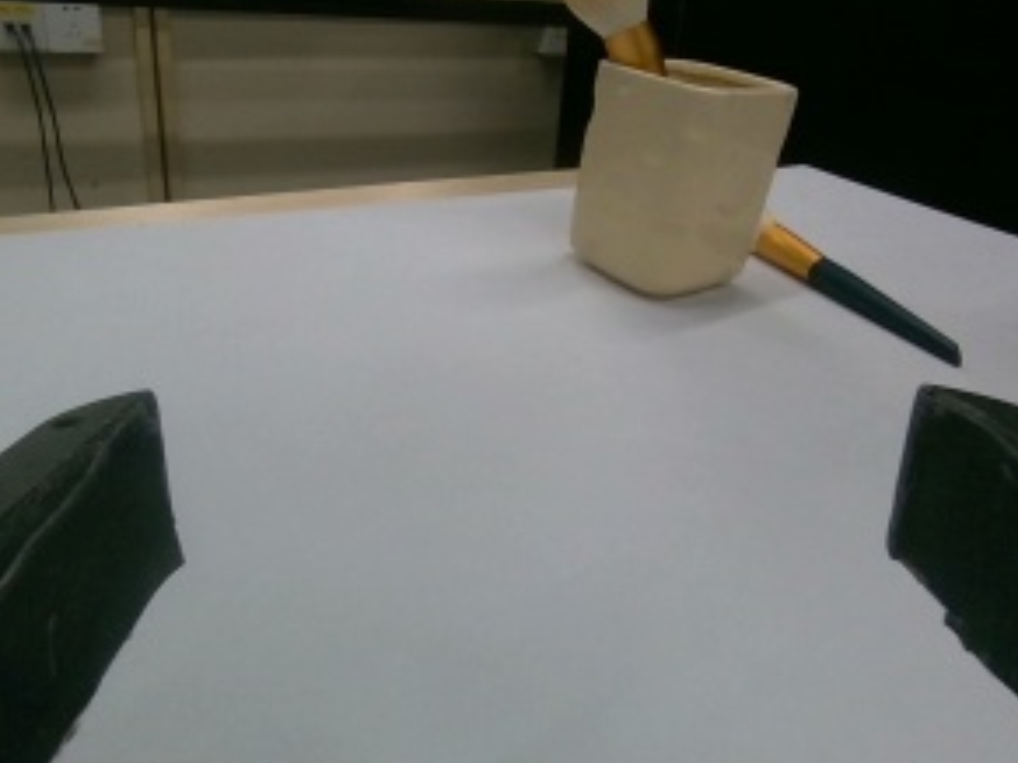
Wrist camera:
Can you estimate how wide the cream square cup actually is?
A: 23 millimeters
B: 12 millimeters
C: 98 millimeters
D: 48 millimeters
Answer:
C: 98 millimeters
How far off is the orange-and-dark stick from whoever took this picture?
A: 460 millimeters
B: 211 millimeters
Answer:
A: 460 millimeters
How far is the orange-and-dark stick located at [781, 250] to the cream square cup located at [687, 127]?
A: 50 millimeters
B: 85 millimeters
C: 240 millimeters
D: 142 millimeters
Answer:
D: 142 millimeters
